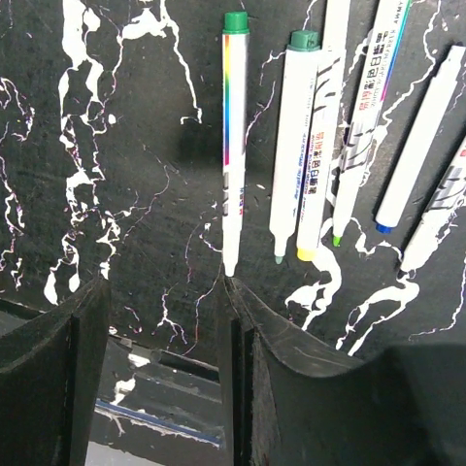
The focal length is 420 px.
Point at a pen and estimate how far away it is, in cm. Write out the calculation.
Position in the image: (443, 83)
Edges: (380, 232), (460, 43)
Span in the image = √((460 − 380)² + (232 − 43)²) = 205 px
Real span ≈ 8.3 cm
Distance from the camera = focal length × real span ÷ span in the image = 420 × 8.3 ÷ 205 = 17.0 cm
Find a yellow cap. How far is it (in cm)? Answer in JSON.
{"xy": [306, 254], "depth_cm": 21.5}
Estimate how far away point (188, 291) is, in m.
0.252
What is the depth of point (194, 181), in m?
0.214
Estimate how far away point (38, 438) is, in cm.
7.8
